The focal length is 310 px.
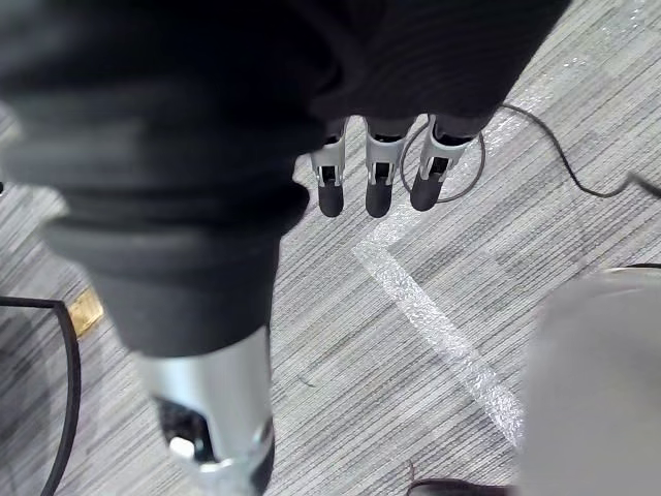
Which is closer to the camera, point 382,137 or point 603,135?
point 382,137

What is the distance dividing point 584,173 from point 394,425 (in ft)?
1.77

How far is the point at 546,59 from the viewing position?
58.1cm

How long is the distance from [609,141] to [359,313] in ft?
1.71

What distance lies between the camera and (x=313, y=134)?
6.0 cm

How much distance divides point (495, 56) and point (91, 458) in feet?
3.41

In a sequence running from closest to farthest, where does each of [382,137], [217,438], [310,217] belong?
[217,438], [382,137], [310,217]

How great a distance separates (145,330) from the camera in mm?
57

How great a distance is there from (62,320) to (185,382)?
1.03m

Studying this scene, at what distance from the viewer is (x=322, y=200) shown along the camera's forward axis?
17.8cm

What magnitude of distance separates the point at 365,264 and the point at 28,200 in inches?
45.74

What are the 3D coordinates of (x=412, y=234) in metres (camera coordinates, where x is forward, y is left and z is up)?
(0.611, -0.178, 0.051)

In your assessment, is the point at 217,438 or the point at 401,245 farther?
the point at 401,245

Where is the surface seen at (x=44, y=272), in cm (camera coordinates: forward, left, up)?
(91.4, 81.6, -3.6)

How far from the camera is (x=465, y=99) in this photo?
0.260 ft

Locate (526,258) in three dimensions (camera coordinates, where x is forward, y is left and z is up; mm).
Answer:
(534, -349, 2)

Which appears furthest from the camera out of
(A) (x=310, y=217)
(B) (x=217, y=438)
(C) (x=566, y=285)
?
(A) (x=310, y=217)

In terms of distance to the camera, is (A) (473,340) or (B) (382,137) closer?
(B) (382,137)

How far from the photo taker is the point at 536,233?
536 millimetres

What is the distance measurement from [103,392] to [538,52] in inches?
47.54

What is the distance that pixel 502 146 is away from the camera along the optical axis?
0.58 metres

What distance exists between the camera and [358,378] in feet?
1.91

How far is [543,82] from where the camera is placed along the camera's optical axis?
1.890 ft
